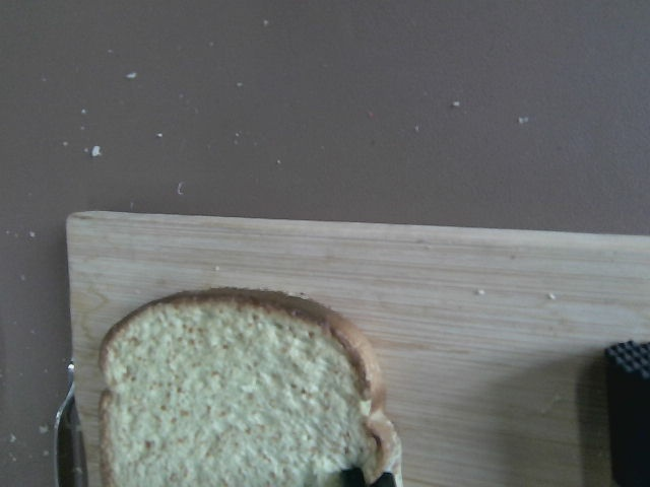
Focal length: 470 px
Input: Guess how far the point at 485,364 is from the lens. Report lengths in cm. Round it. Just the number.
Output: 15
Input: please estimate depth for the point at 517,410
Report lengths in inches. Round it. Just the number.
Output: 6
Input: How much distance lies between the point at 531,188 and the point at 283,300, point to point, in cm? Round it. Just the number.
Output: 9
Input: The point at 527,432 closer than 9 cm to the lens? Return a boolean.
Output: false
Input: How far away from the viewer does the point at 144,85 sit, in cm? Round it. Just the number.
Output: 20
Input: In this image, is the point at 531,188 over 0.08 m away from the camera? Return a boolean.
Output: true
